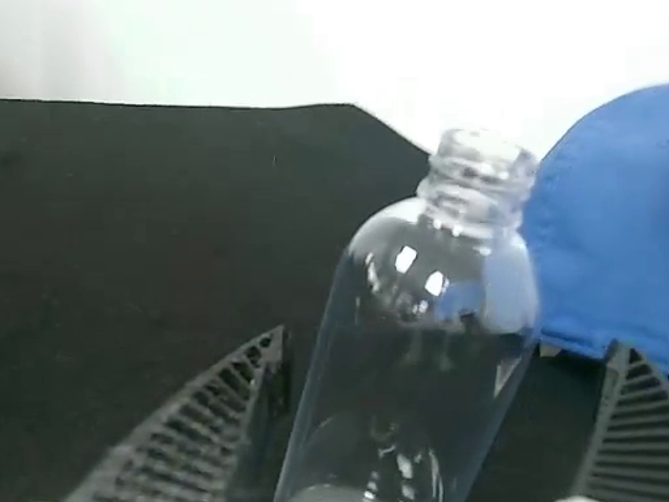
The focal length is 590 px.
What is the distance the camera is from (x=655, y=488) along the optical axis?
0.263 feet

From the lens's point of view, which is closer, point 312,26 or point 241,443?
point 241,443

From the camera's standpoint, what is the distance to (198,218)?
290 mm

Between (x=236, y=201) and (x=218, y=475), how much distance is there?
9.25 inches

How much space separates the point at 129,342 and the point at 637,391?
15.7 cm

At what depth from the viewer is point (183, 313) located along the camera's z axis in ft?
0.726

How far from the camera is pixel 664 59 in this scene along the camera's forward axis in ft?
1.185

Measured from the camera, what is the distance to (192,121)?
40.2 centimetres

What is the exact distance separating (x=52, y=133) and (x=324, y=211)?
16.2 centimetres

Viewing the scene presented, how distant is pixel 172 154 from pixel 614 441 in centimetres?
30.6

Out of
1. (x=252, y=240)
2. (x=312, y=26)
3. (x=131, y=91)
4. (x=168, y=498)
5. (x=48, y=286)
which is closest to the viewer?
(x=168, y=498)

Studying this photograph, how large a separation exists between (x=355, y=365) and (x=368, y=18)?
470 millimetres

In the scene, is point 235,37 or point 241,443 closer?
point 241,443

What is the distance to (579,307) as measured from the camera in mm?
235

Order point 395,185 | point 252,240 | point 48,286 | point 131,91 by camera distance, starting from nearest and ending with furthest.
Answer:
1. point 48,286
2. point 252,240
3. point 395,185
4. point 131,91

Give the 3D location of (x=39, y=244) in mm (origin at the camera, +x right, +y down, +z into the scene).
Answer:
(-119, -3, 243)

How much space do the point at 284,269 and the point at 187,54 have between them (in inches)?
22.66

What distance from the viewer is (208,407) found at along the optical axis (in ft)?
0.331

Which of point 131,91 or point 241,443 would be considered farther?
point 131,91

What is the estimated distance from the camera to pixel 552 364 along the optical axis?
0.238m

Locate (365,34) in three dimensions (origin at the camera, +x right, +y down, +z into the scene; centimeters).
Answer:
(2.9, -19.8, 53.6)

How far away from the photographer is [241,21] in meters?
0.660

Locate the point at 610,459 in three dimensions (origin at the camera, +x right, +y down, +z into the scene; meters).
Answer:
(0.040, 0.030, 0.086)
